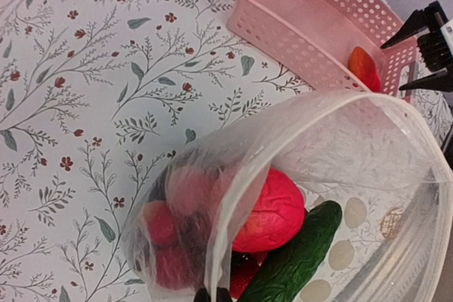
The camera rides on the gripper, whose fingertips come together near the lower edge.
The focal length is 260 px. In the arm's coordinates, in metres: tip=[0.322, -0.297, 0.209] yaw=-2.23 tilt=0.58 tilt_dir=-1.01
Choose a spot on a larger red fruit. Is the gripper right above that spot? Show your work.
Larger red fruit: at (276, 220)
Spot straight below the gripper: (174, 227)
Error right in the image ≈ 0.052 m
Error up in the image ≈ 0.024 m
Image right, in the arm's axes = (cos(yaw), sin(yaw)) = (cos(-2.23), sin(-2.23)) = (-0.612, -0.790)
Image up, in the arm's axes = (-sin(yaw), cos(yaw)) = (0.790, -0.612)
Move = error right * image right + error up * image up = 0.052 * (-0.612, -0.790) + 0.024 * (0.790, -0.612) = (-0.013, -0.056) m
Target = tip + move = (0.322, -0.297) + (-0.013, -0.056) = (0.309, -0.353) m
Length of the move = sqrt((-0.013)^2 + (-0.056)^2) = 0.057 m
Lined up (within 0.02 m)? 0.057 >= 0.02, so no
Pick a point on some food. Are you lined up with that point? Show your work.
Food: at (362, 66)
Spot straight below the gripper: (174, 227)
Error right in the image ≈ 0.273 m
Error up in the image ≈ 0.226 m
Image right, in the arm's axes = (cos(yaw), sin(yaw)) = (cos(-2.23), sin(-2.23)) = (-0.612, -0.790)
Image up, in the arm's axes = (-sin(yaw), cos(yaw)) = (0.790, -0.612)
Move = error right * image right + error up * image up = 0.273 * (-0.612, -0.790) + 0.226 * (0.790, -0.612) = (0.011, -0.354) m
Target = tip + move = (0.322, -0.297) + (0.011, -0.354) = (0.333, -0.651) m
Length of the move = sqrt(0.011^2 + (-0.354)^2) = 0.354 m
Lined up (within 0.02 m)? 0.354 >= 0.02, so no
